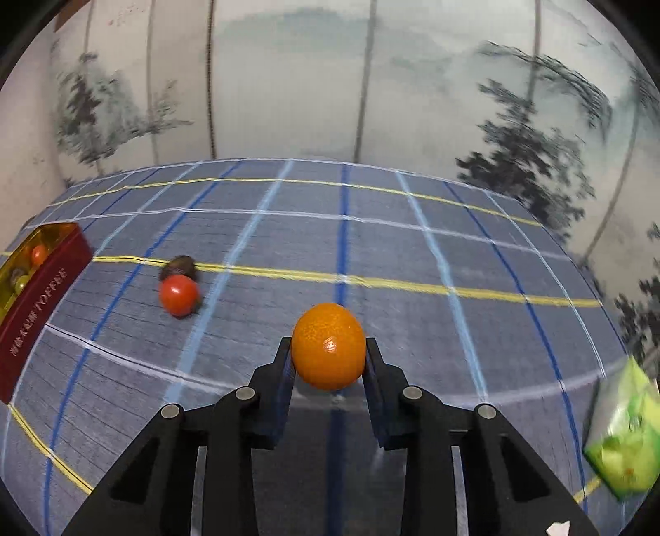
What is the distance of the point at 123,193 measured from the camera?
14.00 inches

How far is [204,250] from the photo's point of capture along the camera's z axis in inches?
9.25

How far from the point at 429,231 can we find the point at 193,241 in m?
0.276

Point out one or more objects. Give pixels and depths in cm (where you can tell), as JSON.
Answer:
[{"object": "tin", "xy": [37, 318]}, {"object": "dark fruit", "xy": [177, 266], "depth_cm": 18.6}, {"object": "red fruit", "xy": [179, 295], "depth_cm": 16.0}, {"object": "green packet", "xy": [626, 445]}]

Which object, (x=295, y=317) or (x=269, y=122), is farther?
(x=269, y=122)

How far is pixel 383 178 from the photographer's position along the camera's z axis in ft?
1.371

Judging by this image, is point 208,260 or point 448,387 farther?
point 208,260

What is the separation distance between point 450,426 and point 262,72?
2.859 feet

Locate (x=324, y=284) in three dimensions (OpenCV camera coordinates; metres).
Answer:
(-0.004, 0.004, 0.212)

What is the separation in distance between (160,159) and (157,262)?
3.482 feet

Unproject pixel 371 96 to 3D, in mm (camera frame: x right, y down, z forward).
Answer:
(127, -546, 602)

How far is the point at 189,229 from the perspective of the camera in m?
0.262

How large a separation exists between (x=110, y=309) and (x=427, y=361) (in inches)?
10.64

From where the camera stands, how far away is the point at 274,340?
169mm

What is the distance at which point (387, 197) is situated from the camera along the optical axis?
35.5 cm

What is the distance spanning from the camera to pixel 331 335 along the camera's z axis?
0.332ft

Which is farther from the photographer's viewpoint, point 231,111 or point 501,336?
point 231,111

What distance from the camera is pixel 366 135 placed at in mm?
694
